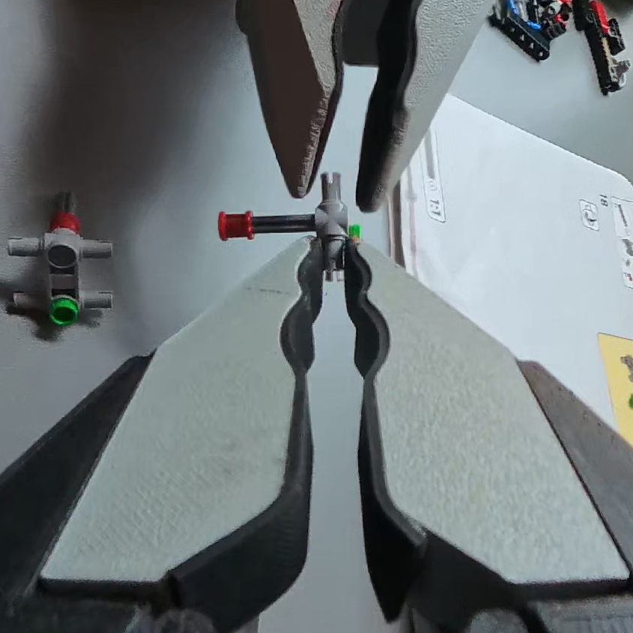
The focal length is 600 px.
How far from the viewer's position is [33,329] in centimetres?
16.3

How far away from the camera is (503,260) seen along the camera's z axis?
0.27 m

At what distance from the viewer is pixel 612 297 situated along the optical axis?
1.046 feet

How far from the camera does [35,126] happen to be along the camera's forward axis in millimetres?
176

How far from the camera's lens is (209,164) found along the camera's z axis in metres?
0.20
